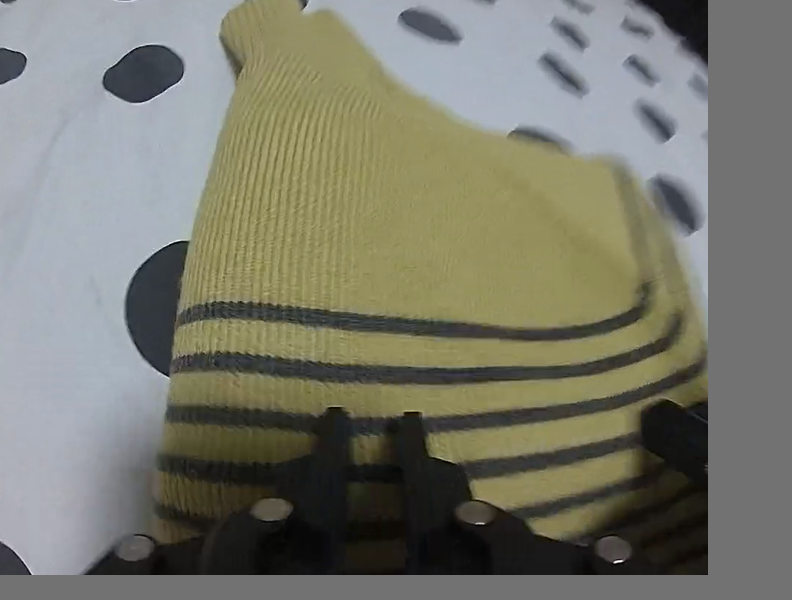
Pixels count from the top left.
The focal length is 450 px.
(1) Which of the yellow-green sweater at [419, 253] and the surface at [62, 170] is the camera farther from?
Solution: the surface at [62, 170]
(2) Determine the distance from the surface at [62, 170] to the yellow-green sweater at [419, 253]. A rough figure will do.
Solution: about 0.22 metres
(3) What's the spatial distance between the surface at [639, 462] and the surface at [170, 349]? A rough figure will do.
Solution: about 0.22 metres
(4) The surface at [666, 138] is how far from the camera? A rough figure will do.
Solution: about 0.42 metres
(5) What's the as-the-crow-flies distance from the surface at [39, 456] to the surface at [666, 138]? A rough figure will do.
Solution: about 0.62 metres
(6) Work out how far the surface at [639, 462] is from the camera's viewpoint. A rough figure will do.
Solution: about 0.16 metres
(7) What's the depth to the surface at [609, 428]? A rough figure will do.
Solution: about 0.16 metres
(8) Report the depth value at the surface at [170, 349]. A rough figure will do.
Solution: about 0.19 metres
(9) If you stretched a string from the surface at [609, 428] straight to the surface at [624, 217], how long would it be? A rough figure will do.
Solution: about 0.11 metres
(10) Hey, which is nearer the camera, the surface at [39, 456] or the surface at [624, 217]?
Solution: the surface at [39, 456]
